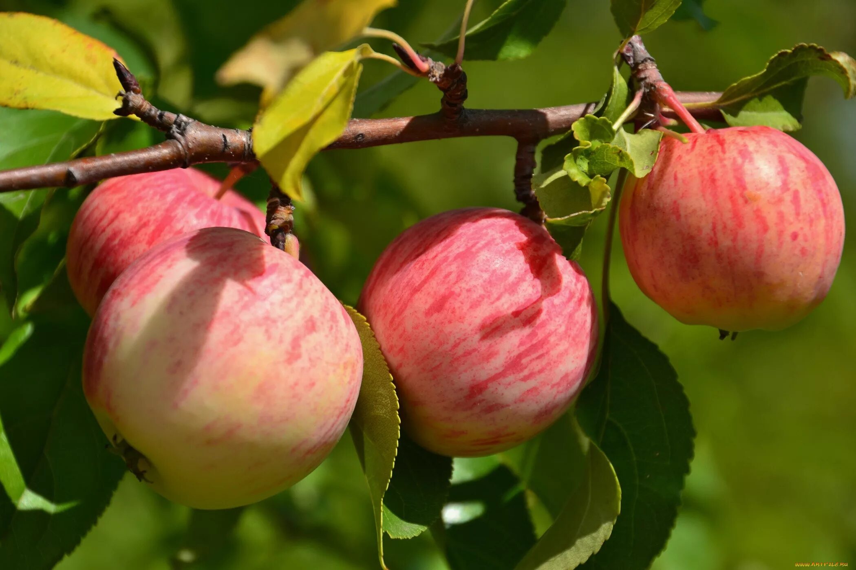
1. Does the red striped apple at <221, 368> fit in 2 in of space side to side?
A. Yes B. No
B.
